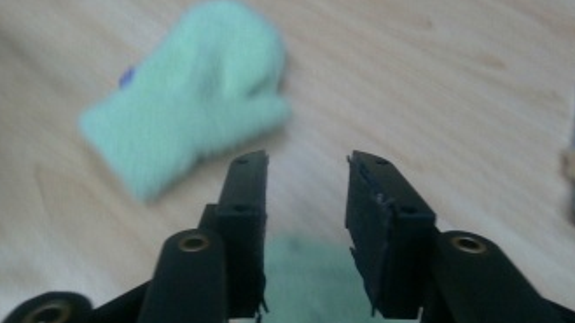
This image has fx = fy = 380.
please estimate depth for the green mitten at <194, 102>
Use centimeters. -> 18.5 centimeters
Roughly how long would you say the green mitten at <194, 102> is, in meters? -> 0.106 meters
